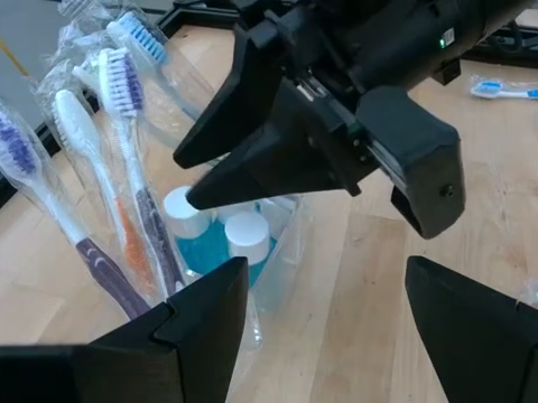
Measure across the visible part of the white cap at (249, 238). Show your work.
Physical span ~ 2.1 cm
Opposite edges: (226, 238), (269, 238)
Span in pixels = 269 - 226 = 43 px
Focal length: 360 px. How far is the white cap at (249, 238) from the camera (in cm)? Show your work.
Depth = focal length * physical span / span in pixels = 360 * 2.1 / 43 = 17.6 cm
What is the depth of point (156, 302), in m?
0.18
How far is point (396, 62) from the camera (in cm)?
15.4
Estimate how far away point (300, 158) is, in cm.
16.5
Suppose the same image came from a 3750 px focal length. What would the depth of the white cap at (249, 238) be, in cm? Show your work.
Depth = focal length * physical span / span in pixels = 3750 * 2.1 / 43 = 183.1 cm
